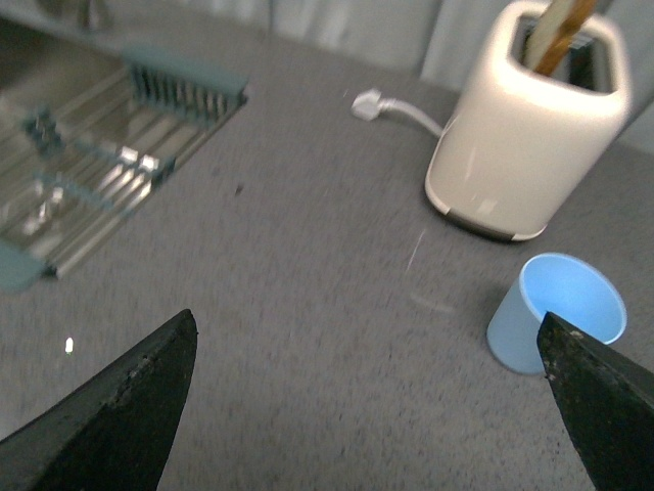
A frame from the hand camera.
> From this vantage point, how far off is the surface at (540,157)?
about 35.0 centimeters
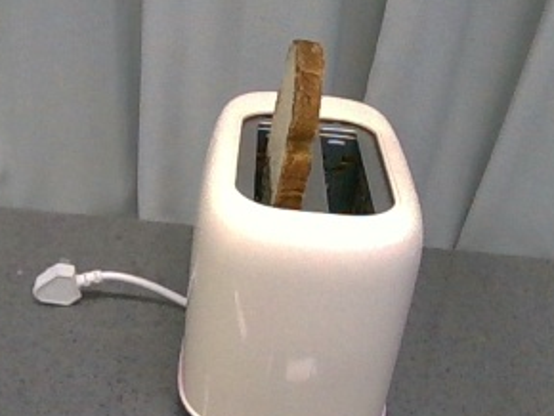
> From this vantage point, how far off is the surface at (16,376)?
about 50.9 centimeters
